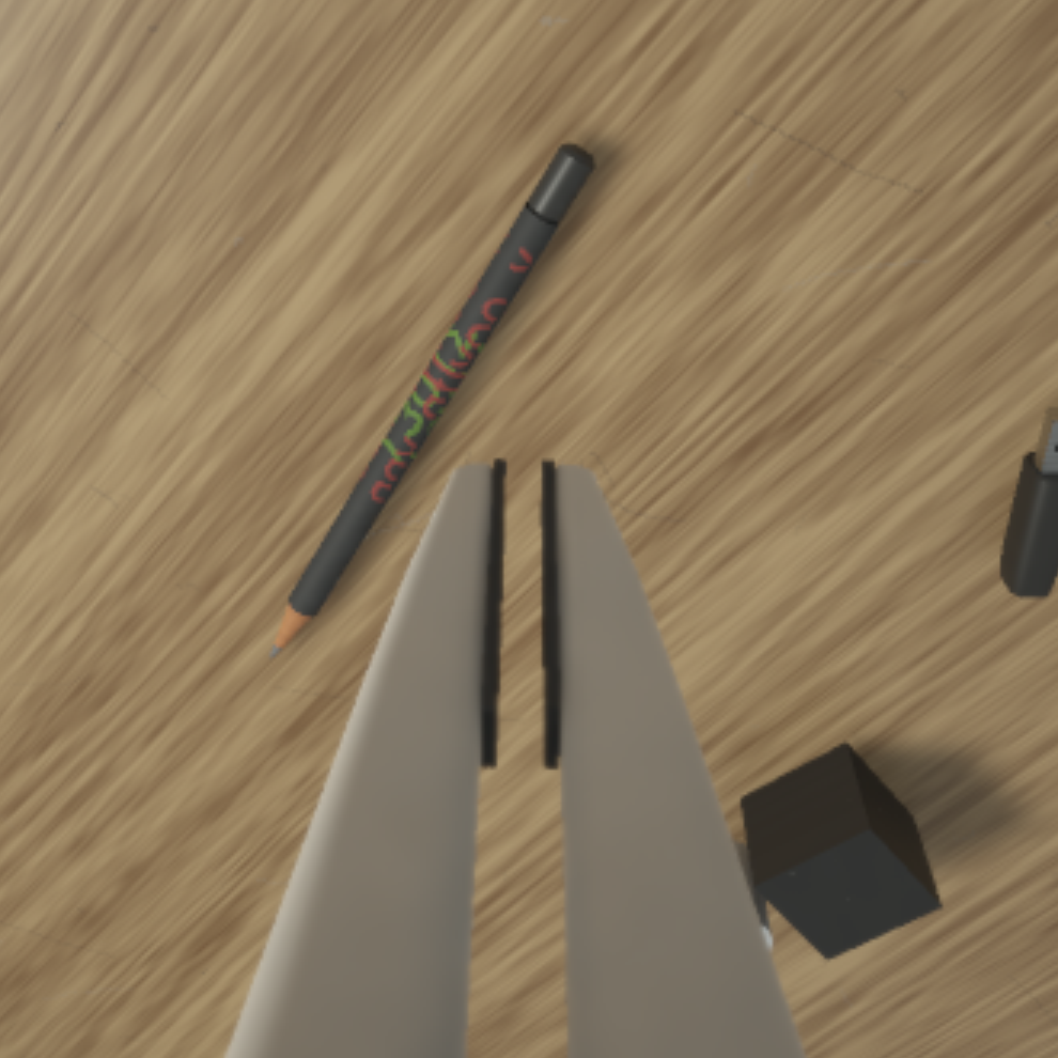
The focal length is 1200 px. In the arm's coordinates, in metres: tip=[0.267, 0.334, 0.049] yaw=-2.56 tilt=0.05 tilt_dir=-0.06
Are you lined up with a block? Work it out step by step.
Block: at (838, 854)
Spot straight below the gripper: (546, 206)
Gap right in the image ≈ 0.070 m
Gap up in the image ≈ -0.145 m
Image right, in the arm's axes = (cos(yaw), sin(yaw)) = (cos(-2.56), sin(-2.56)) = (-0.836, -0.549)
Image up, in the arm's axes = (-sin(yaw), cos(yaw)) = (0.549, -0.836)
Move = gap right × image right + gap up × image up = 0.070 × (-0.836, -0.549) + (-0.145) × (0.549, -0.836) = (-0.138, 0.083) m
Target = tip + move = (0.267, 0.334) + (-0.138, 0.083) = (0.129, 0.417) m
Length of the move = √((-0.138)² + 0.083²) = 0.161 m
Lined up (within 0.02 m)? 0.161 ≥ 0.02, so no
